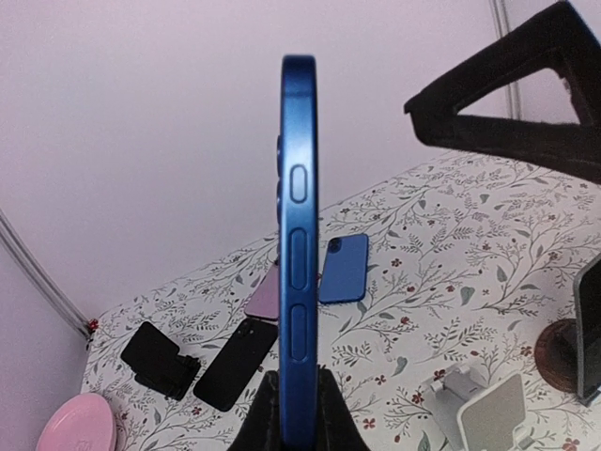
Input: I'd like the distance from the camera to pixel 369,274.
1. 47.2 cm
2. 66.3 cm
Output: 1
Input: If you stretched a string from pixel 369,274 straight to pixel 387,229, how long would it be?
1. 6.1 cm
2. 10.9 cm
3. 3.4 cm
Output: 2
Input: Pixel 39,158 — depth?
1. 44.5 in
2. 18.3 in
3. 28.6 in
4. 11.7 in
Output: 2
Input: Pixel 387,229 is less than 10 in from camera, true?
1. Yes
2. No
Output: 2
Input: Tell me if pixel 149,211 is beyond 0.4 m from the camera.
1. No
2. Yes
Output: 2
